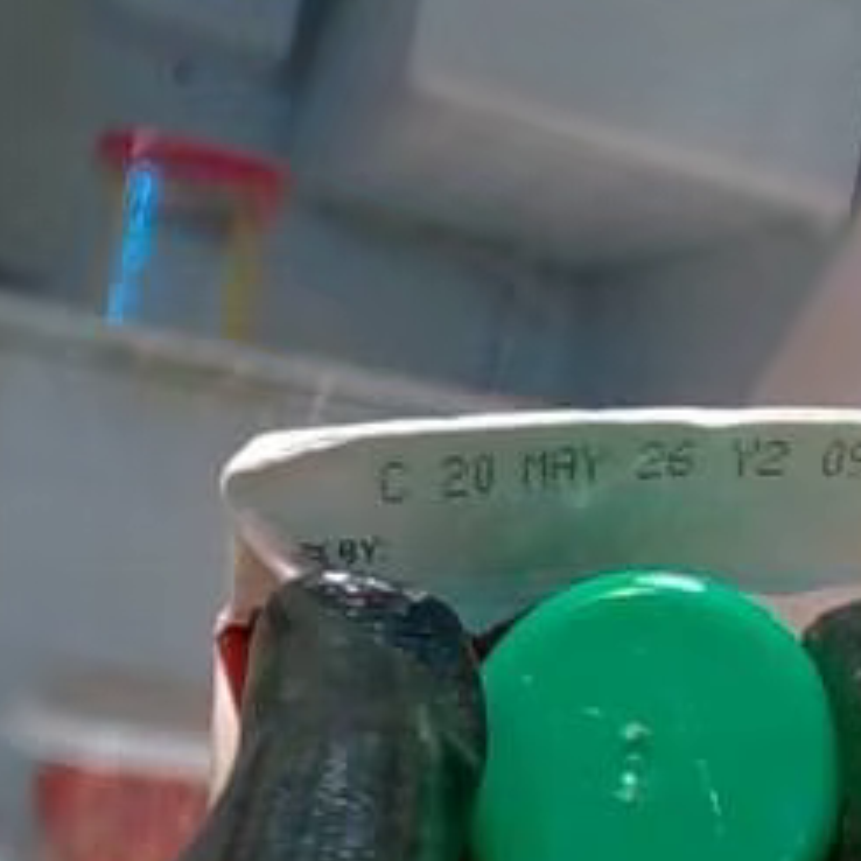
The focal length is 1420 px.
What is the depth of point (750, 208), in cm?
55.4
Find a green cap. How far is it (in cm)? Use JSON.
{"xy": [659, 799], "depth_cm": 9.0}
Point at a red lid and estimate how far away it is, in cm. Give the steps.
Position in the image: (131, 145)
Endpoints: (100, 143), (286, 181)
Span in the image = sqrt((286 - 100)^2 + (181 - 143)^2) = 190 px
Actual span: about 6.0 cm
Depth = focal length * actual span / span in the image = 1420 * 6.0 / 190 = 44.8 cm
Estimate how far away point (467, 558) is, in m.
0.11
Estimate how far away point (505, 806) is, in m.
0.09
